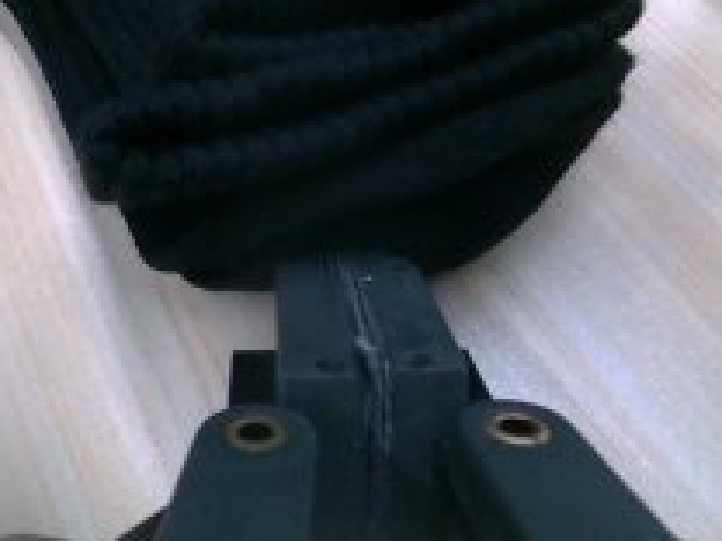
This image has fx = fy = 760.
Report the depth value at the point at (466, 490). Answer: 2.6 inches
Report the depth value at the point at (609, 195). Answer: 5.1 inches
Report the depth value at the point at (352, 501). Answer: 2.9 inches
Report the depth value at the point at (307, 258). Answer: 3.7 inches
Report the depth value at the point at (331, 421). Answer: 2.9 inches
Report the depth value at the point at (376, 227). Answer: 3.8 inches
